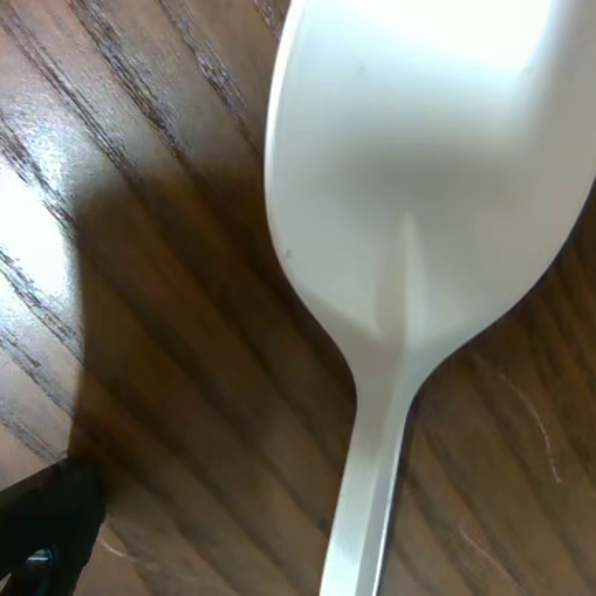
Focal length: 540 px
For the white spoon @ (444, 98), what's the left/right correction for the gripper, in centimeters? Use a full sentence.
The lateral offset of the white spoon @ (444, 98) from the gripper fingertips is 1.3 cm to the right.
